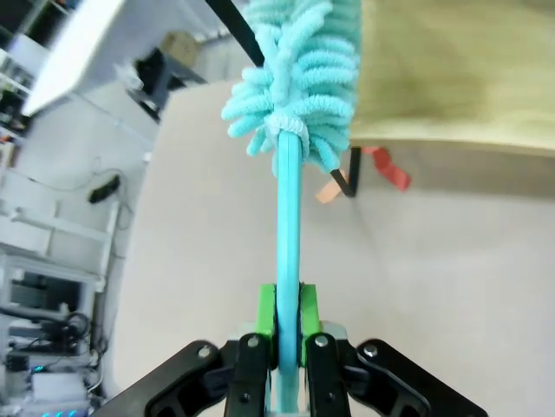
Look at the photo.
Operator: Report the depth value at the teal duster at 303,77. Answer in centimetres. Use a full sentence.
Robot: From the viewpoint of this photo, the teal duster at 303,77 is 13.2 centimetres away.
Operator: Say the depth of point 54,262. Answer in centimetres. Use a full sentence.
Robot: In camera coordinates, point 54,262 has a depth of 153.9 centimetres.
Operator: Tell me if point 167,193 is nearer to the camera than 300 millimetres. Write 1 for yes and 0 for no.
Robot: 0
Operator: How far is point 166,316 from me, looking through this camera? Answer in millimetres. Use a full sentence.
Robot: From the viewpoint of this photo, point 166,316 is 469 millimetres away.
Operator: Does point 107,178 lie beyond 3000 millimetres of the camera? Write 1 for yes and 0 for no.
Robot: 0
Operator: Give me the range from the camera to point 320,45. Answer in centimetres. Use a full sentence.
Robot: Point 320,45 lies at roughly 13.6 centimetres from the camera.
